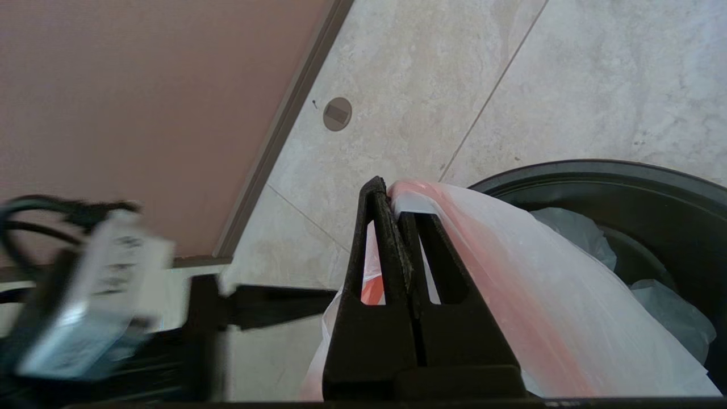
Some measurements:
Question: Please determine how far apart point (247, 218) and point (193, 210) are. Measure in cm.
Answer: 11

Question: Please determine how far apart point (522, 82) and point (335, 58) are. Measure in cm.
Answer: 32

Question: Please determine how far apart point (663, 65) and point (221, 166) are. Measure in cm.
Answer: 63

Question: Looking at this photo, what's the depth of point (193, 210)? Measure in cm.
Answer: 65

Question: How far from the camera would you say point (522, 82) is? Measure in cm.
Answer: 47

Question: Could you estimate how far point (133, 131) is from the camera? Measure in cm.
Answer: 50

